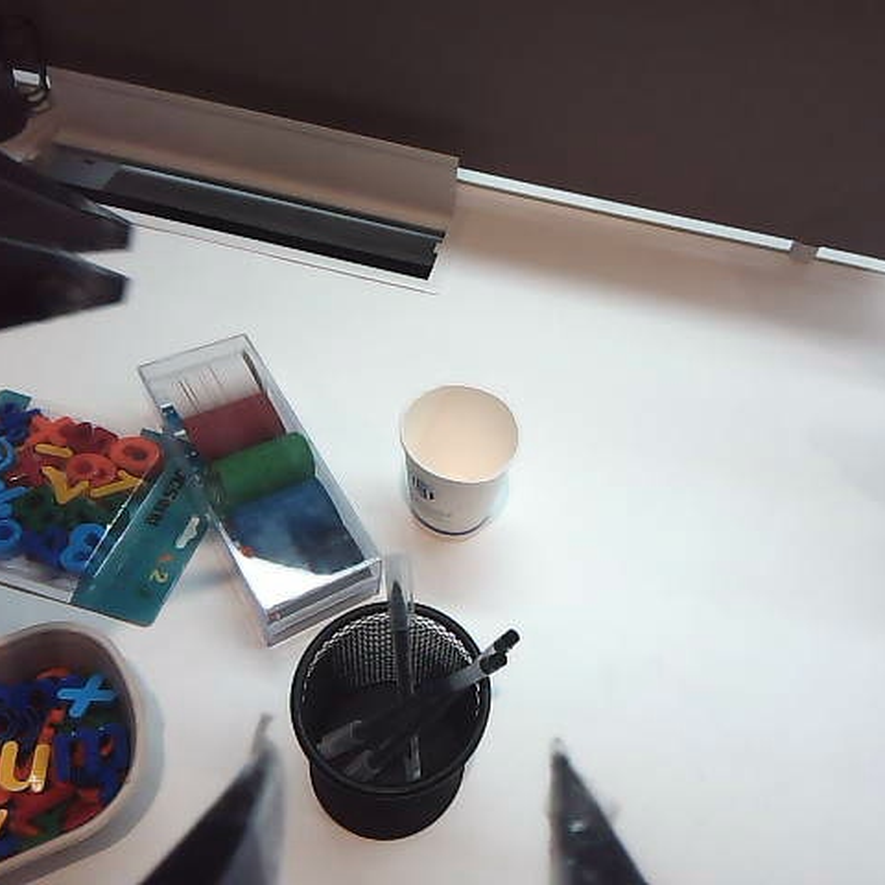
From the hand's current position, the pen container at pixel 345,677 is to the left.
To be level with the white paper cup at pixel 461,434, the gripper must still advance 37 cm.
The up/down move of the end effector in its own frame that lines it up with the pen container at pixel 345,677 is 26 cm down.
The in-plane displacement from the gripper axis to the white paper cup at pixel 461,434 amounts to 2 cm to the left and 18 cm down.
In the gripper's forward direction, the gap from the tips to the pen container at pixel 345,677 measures 25 cm.
